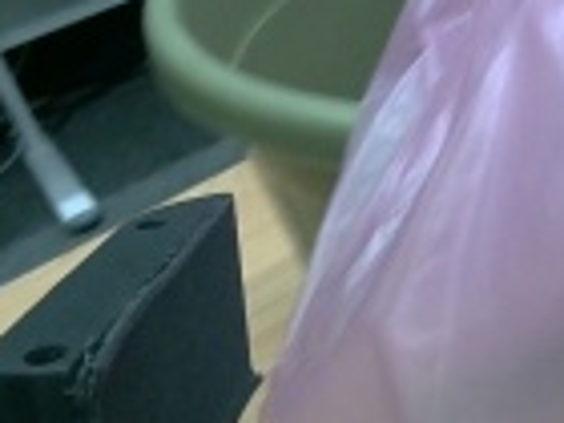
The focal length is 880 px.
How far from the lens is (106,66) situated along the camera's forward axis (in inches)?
89.07

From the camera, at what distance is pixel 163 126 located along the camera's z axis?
203.7 centimetres

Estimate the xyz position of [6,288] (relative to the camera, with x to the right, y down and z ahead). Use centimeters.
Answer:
(-14.0, 4.1, 50.4)

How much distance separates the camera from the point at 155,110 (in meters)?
2.105

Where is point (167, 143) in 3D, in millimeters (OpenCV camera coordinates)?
(-229, -145, 1975)

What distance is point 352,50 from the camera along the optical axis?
299 mm

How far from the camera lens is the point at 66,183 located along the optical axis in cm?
187.9

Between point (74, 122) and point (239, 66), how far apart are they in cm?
195.3

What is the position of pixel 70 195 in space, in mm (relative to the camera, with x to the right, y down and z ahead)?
(-393, -30, 1839)

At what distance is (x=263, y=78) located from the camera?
263mm

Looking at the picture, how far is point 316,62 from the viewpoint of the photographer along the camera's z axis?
0.948 feet

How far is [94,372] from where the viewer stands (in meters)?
0.072

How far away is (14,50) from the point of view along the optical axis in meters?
2.112
